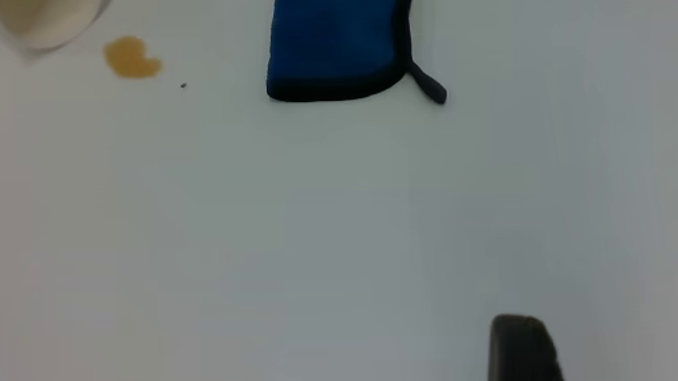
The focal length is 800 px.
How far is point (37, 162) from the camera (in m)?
0.574
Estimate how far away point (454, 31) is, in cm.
61.2
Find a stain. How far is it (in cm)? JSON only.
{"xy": [126, 59], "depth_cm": 61.9}
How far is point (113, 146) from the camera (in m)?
0.577
